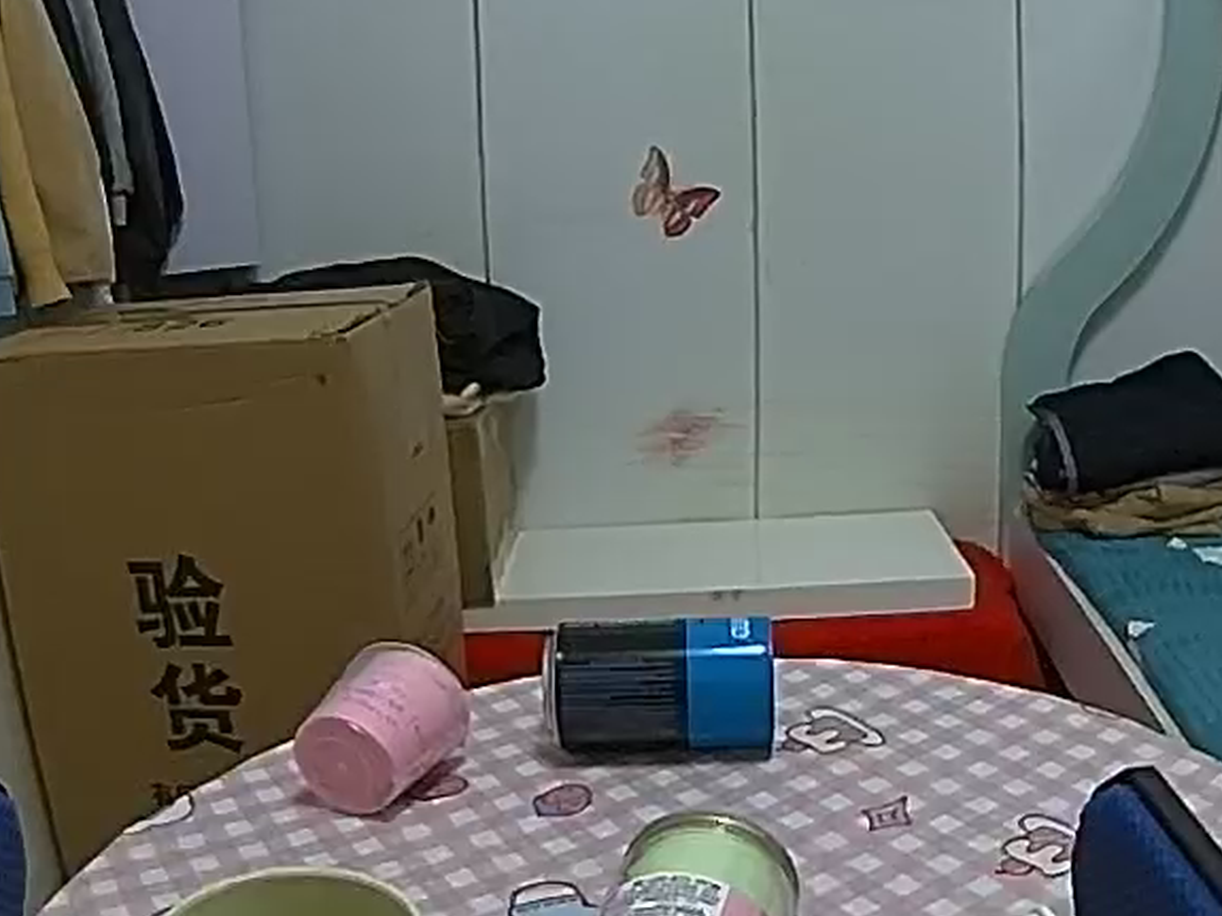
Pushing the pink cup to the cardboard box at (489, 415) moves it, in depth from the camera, farther
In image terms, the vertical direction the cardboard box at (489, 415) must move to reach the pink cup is down.
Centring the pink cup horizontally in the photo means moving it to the right.
